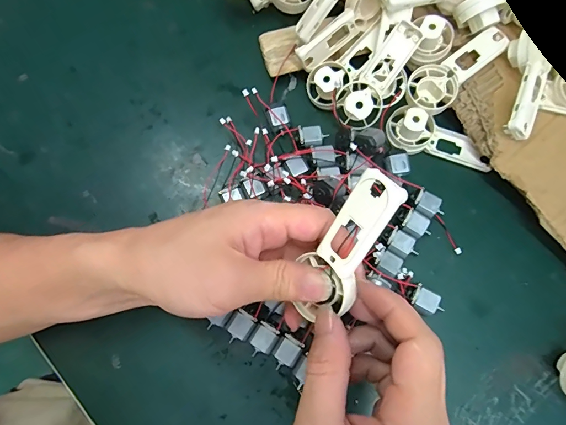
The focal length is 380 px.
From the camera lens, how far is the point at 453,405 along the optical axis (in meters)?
0.276

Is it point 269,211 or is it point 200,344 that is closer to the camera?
point 269,211

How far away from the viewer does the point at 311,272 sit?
205mm

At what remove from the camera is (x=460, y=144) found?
32.9 centimetres

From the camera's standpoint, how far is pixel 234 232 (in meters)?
0.202

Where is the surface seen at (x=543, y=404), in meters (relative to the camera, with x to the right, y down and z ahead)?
(0.188, 0.139, 0.274)

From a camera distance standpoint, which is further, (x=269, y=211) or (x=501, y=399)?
(x=501, y=399)

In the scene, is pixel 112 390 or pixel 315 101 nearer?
pixel 112 390

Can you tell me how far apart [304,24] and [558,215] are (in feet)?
0.814

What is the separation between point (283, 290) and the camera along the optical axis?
207mm

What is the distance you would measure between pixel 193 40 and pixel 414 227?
0.273 m

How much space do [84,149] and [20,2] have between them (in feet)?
0.617

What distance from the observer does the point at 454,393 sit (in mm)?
278

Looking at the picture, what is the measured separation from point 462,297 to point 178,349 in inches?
8.84

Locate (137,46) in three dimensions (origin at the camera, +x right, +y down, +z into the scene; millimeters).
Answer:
(-143, -162, 371)

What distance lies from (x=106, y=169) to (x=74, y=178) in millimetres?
29

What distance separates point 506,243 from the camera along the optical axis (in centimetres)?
30.3

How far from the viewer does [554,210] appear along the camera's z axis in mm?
288

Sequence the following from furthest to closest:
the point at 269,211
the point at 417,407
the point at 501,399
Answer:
the point at 501,399 → the point at 269,211 → the point at 417,407

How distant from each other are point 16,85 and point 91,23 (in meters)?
0.094

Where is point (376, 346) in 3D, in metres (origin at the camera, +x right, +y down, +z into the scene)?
(0.053, 0.076, 0.215)

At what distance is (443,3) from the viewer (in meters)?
0.318

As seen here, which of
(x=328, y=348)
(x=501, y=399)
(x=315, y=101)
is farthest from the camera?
(x=315, y=101)
